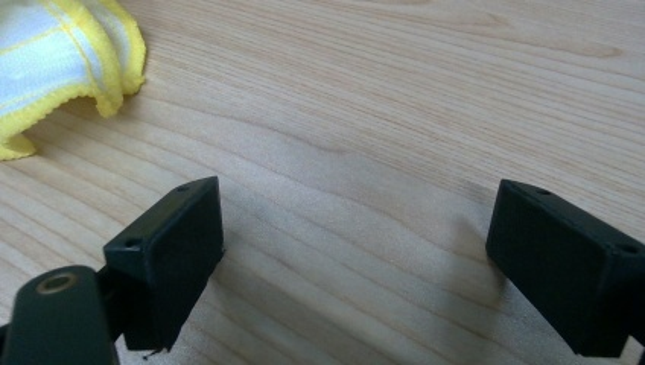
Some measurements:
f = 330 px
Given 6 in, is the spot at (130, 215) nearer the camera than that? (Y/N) Y
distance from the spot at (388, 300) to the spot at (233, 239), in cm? 5.0 cm
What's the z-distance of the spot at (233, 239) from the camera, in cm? 10.2 cm
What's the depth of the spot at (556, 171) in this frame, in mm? 113 mm
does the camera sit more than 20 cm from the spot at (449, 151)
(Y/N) N
